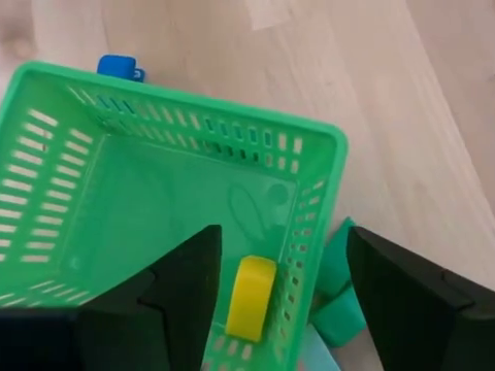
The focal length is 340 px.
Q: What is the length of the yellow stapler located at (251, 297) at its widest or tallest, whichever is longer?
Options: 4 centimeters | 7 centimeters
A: 4 centimeters
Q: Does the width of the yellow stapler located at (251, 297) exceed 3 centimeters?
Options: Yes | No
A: No
